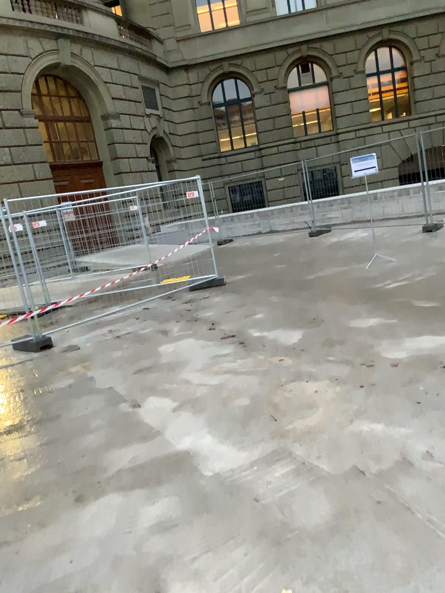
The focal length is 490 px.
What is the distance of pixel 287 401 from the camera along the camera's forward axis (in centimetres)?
349

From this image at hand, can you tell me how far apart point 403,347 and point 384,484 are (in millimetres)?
1937

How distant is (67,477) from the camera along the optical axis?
9.68 ft

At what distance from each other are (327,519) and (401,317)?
3.19 m

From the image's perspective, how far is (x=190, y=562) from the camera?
204 cm

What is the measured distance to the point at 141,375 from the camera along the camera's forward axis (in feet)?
15.0

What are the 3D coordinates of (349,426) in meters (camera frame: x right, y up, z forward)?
(0.77, -0.82, 2.96)

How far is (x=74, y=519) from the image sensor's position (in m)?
2.50

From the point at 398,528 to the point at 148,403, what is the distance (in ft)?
7.46

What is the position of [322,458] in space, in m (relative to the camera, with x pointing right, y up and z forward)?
(0.54, -0.91, 2.66)

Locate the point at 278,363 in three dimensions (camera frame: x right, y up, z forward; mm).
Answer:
(495, -644, 4293)

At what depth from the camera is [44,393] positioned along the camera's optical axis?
14.9 ft

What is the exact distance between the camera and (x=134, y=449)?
3148 mm

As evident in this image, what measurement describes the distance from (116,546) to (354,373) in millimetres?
2215

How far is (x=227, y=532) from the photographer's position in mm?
2186

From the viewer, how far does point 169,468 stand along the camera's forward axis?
9.32 feet

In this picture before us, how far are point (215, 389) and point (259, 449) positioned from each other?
111 centimetres
